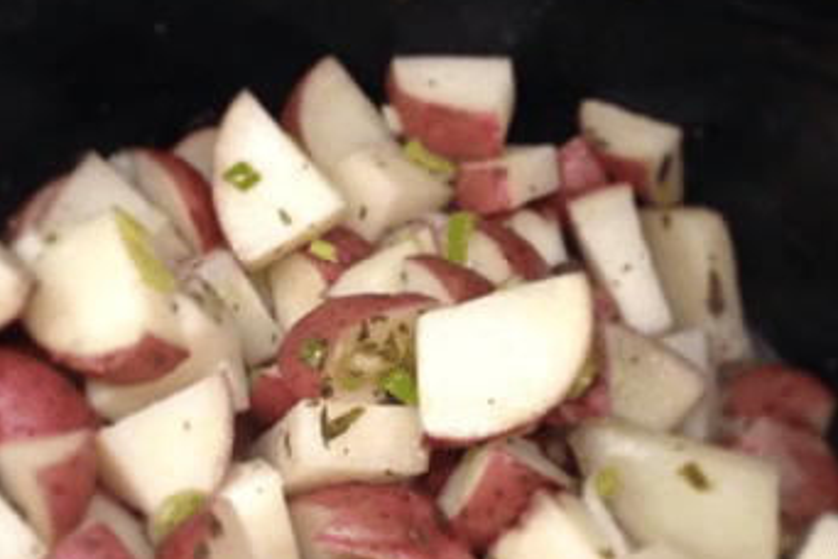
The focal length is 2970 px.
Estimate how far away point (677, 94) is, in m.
0.65
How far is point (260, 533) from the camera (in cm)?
58.2
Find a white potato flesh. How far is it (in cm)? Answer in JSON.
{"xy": [687, 496], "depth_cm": 59.0}
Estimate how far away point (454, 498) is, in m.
0.59
